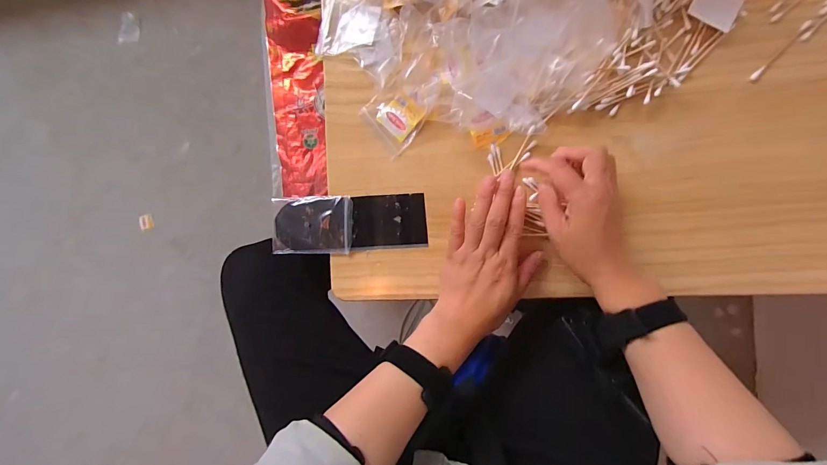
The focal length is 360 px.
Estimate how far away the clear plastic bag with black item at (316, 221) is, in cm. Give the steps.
Edges: (274, 225), (352, 225)
Real size ~ 9.0 cm
Apparent size = 352 - 274 = 78 px
Distance = focal length * real size / apparent size = 360 * 9.0 / 78 = 41.5 cm
